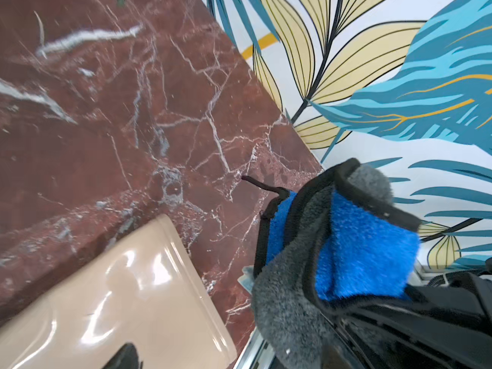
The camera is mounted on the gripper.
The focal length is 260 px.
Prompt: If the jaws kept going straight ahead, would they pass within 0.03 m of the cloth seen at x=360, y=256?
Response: Nope

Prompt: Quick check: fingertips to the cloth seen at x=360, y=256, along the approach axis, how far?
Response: 0.041 m

